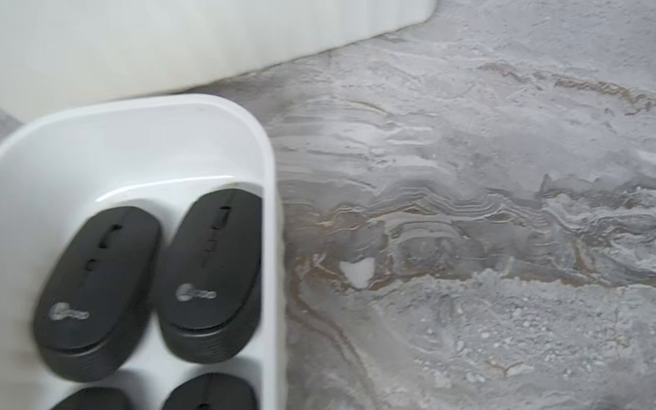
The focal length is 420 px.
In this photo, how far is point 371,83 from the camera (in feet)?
1.015

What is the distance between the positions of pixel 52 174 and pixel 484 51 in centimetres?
29.7

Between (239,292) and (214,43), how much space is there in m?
0.154

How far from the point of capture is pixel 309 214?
275 mm

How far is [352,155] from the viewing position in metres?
0.288

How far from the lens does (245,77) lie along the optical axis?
12.79 inches

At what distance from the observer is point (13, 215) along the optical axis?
255mm

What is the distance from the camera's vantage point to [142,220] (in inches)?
10.44

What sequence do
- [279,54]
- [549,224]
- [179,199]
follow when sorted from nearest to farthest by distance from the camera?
[549,224]
[179,199]
[279,54]

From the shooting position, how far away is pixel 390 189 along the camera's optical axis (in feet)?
0.899

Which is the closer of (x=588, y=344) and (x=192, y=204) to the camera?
(x=588, y=344)

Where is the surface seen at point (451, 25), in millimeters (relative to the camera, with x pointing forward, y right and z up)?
(321, 96, 127)

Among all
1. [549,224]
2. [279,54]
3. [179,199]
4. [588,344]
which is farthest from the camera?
[279,54]

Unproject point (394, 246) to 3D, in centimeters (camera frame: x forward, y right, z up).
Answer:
(25.8, 4.3, -2.4)

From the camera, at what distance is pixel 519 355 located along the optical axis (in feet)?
0.729

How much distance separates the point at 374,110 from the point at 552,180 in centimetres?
12.8

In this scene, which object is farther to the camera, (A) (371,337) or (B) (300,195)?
(B) (300,195)

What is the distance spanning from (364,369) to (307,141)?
147 millimetres

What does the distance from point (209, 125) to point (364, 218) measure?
0.106m

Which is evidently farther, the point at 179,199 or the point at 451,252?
the point at 179,199

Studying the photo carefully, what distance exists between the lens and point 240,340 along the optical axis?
0.752 ft

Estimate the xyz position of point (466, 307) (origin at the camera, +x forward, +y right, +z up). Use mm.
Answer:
(237, 83, -56)

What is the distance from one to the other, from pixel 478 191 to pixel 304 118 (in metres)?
0.129
